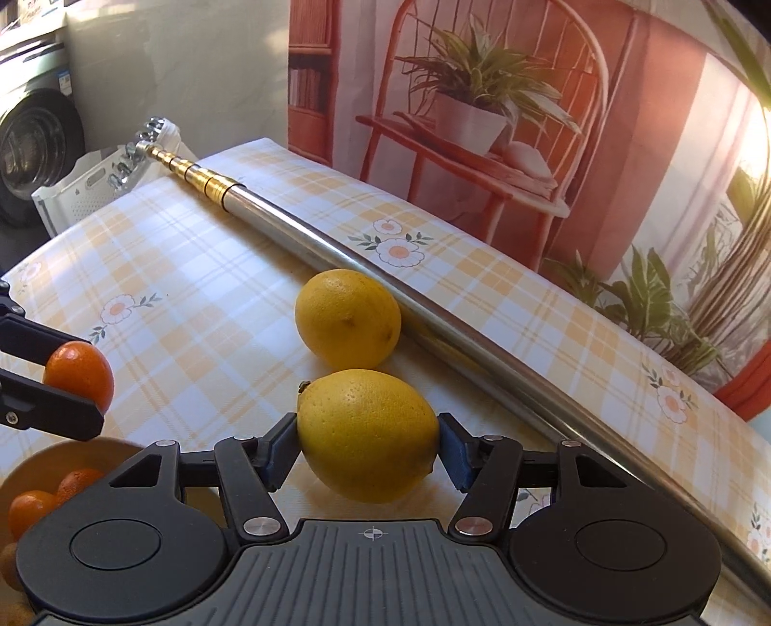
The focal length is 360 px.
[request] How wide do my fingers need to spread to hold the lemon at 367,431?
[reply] 5 cm
